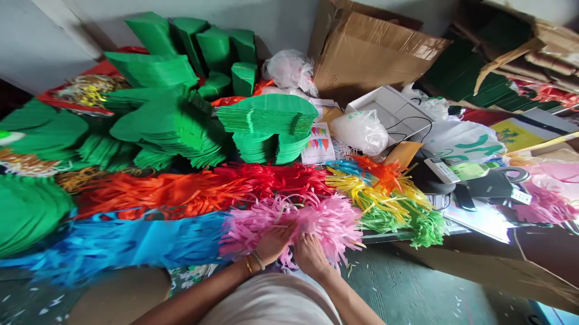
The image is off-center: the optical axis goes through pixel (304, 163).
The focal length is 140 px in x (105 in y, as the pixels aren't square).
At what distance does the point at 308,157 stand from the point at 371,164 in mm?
263

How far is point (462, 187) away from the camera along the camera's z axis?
749 mm

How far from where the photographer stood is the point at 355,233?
489 mm

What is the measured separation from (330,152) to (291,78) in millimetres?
480

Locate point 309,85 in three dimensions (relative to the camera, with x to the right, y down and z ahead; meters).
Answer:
(0.024, -0.498, 0.684)

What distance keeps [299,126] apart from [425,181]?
62.1 centimetres

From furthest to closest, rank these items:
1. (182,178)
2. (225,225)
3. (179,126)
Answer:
(182,178), (225,225), (179,126)

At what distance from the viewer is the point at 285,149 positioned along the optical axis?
1.477 feet

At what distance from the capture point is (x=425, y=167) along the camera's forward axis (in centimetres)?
61.4

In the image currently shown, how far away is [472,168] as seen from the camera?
59.6cm

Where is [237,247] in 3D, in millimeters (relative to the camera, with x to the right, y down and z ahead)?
(-186, 314, 399)

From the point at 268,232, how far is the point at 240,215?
0.357 ft

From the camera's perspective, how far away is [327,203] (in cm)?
48.9

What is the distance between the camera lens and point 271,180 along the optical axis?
509 millimetres

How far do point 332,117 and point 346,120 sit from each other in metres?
0.109

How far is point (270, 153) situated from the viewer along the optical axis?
534 millimetres

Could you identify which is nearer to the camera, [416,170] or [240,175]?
[240,175]

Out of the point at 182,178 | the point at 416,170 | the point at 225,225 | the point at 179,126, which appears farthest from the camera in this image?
the point at 416,170

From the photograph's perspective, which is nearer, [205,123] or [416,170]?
[205,123]

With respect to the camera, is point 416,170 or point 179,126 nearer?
point 179,126

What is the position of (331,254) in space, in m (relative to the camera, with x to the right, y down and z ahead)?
(0.077, 0.345, 0.407)

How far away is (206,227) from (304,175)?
363 mm

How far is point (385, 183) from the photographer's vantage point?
59.0 centimetres
